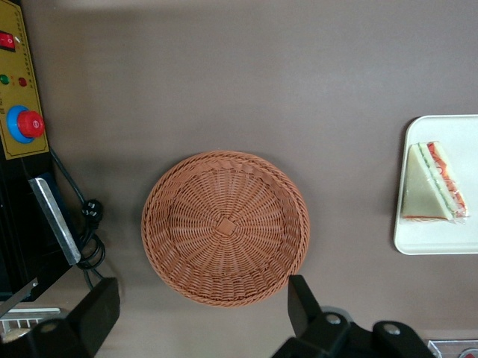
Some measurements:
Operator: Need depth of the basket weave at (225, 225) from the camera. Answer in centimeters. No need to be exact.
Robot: It's about 55 cm away.
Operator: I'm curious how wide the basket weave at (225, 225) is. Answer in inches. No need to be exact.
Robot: Approximately 11 in.
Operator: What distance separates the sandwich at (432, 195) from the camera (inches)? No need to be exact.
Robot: That's 19 in.
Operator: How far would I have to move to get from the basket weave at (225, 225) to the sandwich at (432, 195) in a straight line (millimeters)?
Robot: 358 mm or so.
